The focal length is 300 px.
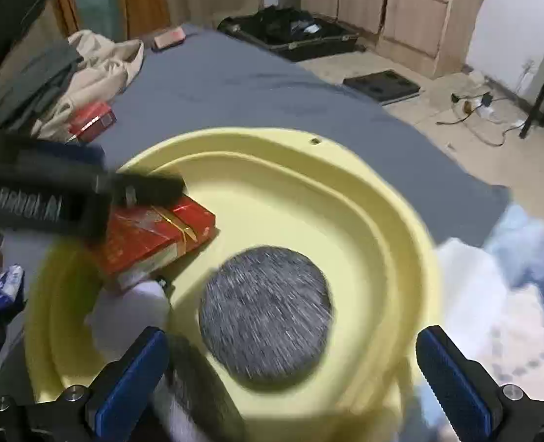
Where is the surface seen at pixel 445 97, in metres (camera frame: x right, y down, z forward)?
(0.832, -0.621, 1.237)

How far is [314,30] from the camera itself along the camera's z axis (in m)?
1.40

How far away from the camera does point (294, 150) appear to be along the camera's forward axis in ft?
0.83

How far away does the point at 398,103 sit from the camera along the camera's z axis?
1181mm

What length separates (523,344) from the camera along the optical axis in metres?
0.16

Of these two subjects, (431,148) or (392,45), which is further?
(392,45)

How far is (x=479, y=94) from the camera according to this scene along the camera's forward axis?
1266mm

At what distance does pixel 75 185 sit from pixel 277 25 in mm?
1683

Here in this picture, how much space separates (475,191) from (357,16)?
1.72 m

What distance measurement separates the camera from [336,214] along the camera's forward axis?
9.37 inches

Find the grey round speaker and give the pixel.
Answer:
(266, 314)

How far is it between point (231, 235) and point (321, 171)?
0.09 m

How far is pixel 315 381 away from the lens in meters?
0.17

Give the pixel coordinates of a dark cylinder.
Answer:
(190, 412)

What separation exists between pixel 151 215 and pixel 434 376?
20.9 cm

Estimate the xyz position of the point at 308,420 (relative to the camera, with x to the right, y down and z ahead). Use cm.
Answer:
(2.0, 11.8, 15.3)

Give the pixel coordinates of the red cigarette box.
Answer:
[156, 235]

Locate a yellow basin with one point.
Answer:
(391, 211)

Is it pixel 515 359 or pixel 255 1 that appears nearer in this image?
pixel 515 359

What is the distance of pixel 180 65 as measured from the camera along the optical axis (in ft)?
1.48

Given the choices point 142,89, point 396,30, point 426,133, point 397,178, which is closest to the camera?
point 397,178
